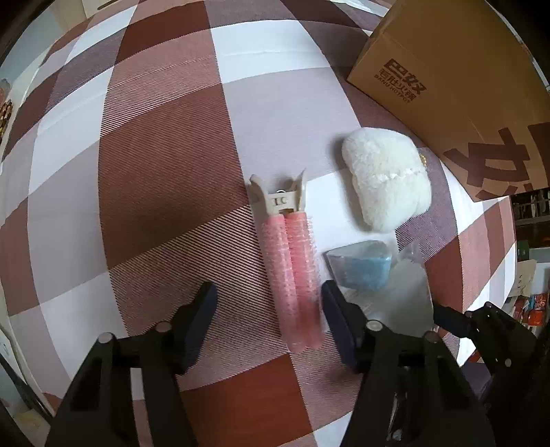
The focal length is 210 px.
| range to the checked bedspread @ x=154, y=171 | 0.122 m |
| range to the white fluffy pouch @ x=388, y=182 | 0.114 m |
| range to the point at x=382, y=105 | 0.157 m |
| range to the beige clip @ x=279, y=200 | 0.111 m |
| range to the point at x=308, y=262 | 0.110 m |
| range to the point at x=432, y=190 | 0.159 m |
